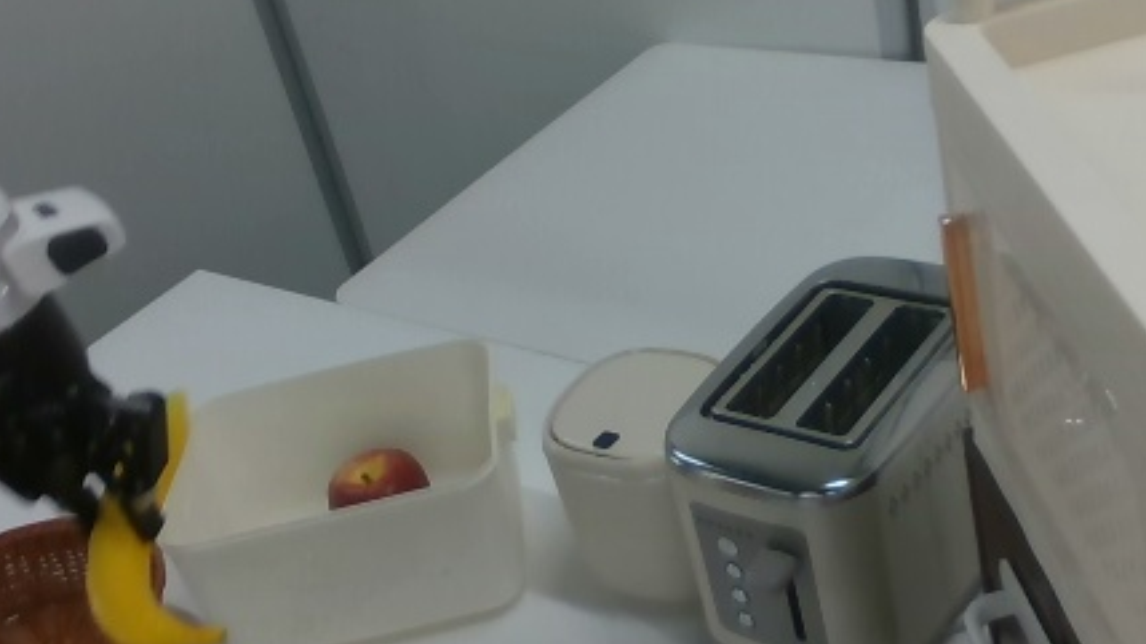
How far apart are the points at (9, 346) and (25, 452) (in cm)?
9.0
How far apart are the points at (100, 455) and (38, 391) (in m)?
0.07
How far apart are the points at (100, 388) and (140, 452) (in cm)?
4.4
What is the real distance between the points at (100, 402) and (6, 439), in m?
0.07
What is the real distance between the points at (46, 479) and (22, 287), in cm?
14.3
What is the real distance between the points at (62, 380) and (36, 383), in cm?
1.6
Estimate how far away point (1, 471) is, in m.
0.98
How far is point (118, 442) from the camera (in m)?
0.98
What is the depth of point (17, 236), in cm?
87.9
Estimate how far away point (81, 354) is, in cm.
93.7
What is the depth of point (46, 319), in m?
0.91
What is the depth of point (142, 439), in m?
0.94
